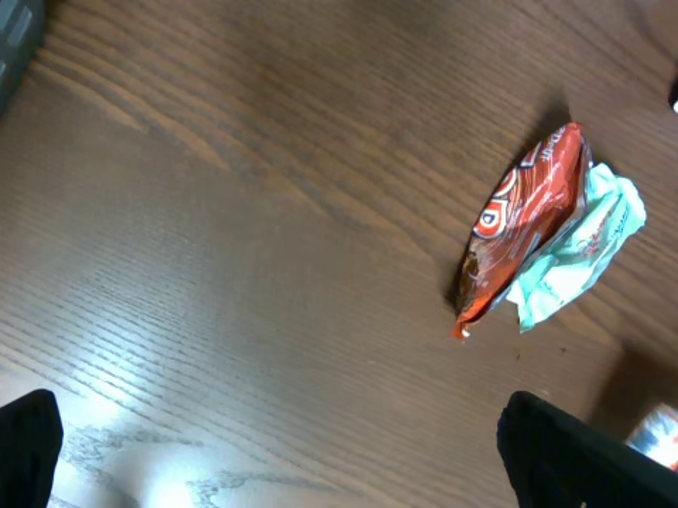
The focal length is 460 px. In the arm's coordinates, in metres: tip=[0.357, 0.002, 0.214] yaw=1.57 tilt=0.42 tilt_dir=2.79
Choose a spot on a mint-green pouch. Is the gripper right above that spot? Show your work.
Mint-green pouch: pixel (562, 270)
Spot straight below the gripper: (228, 282)
Gap right in the picture ~ 0.218 m
Gap up in the picture ~ 0.013 m
Picture right, in the arm's axes = (cos(yaw), sin(yaw)) = (cos(1.57), sin(1.57)) = (0.001, 1.000)
Picture up, in the arm's axes = (-sin(yaw), cos(yaw)) = (-1.000, 0.001)
Move = gap right * picture right + gap up * picture up = 0.218 * (0.001, 1.000) + 0.013 * (-1.000, 0.001) = (-0.013, 0.218) m
Target = tip + move = (0.357, 0.002) + (-0.013, 0.218) = (0.344, 0.220) m
Length of the move = sqrt((-0.013)**2 + 0.218**2) = 0.218 m
Lined up (within 0.02 m)? 0.218 >= 0.02, so no
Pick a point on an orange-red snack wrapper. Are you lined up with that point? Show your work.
Orange-red snack wrapper: pixel (537, 202)
Spot straight below the gripper: (228, 282)
Gap right in the picture ~ 0.208 m
Gap up in the picture ~ 0.058 m
Picture right, in the arm's axes = (cos(yaw), sin(yaw)) = (cos(1.57), sin(1.57)) = (0.001, 1.000)
Picture up, in the arm's axes = (-sin(yaw), cos(yaw)) = (-1.000, 0.001)
Move = gap right * picture right + gap up * picture up = 0.208 * (0.001, 1.000) + 0.058 * (-1.000, 0.001) = (-0.058, 0.208) m
Target = tip + move = (0.357, 0.002) + (-0.058, 0.208) = (0.299, 0.210) m
Length of the move = sqrt((-0.058)**2 + 0.208**2) = 0.216 m
Lined up (within 0.02 m)? 0.216 >= 0.02, so no
